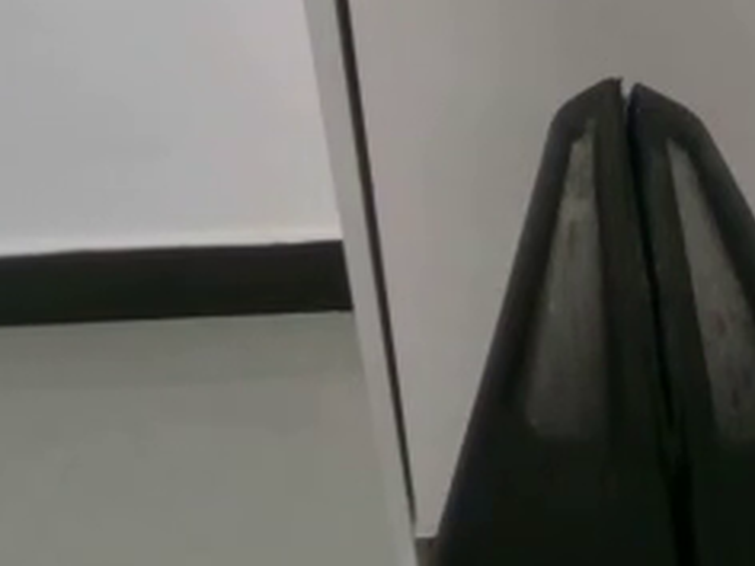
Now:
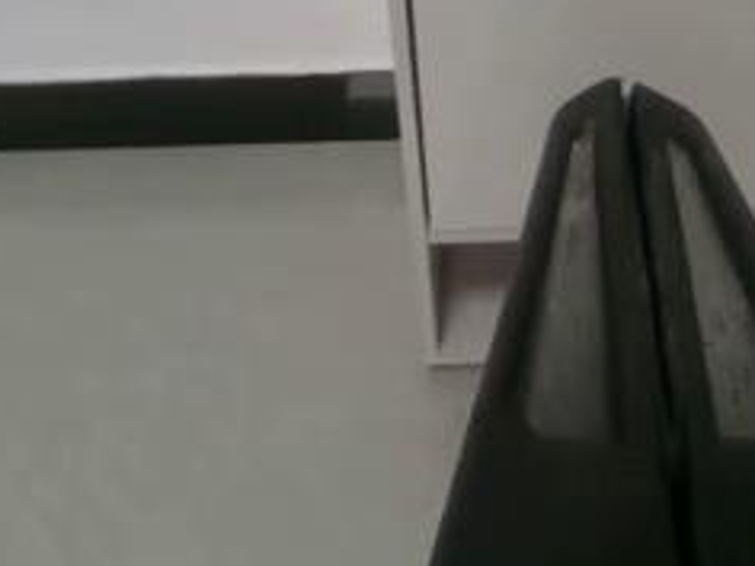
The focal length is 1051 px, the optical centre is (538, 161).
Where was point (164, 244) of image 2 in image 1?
[90, 464]
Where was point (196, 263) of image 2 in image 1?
[128, 491]
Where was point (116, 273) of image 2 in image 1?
[29, 506]
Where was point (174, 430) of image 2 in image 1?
out of view
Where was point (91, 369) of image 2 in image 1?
out of view
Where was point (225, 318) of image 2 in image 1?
out of view
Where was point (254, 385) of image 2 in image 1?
out of view
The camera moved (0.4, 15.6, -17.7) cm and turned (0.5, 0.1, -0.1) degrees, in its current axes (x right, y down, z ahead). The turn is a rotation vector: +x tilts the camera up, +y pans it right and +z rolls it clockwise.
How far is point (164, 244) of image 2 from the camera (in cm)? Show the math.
In image 1: (90, 464)
Lens distortion: small
With the camera's turn undone = (90, 464) rotated by (-0.5, -0.1, 0.1) degrees = (86, 473)
Parallax in y = 473 - 244 = 229 px
Pixels from centre = 473 - 161 = 312 px
Depth = (focal length · move down - pixels from centre · move ahead) / parallax = (1051 · 15.6 - 312 · (-17.7)) / 229 = (16395.6 - (-5522.4)) / 229 = 21918 / 229 = 95.7 cm
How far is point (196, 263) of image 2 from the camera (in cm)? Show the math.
In image 1: (128, 491)
Lens distortion: small
With the camera's turn undone = (128, 491) rotated by (-0.5, -0.1, 0.1) degrees = (124, 501)
Parallax in y = 501 - 263 = 238 px
Pixels from centre = 501 - 161 = 340 px
Depth = (focal length · move down - pixels from centre · move ahead) / parallax = (1051 · 15.6 - 340 · (-17.7)) / 238 = (16395.6 - (-6018)) / 238 = 22413.6 / 238 = 94.2 cm
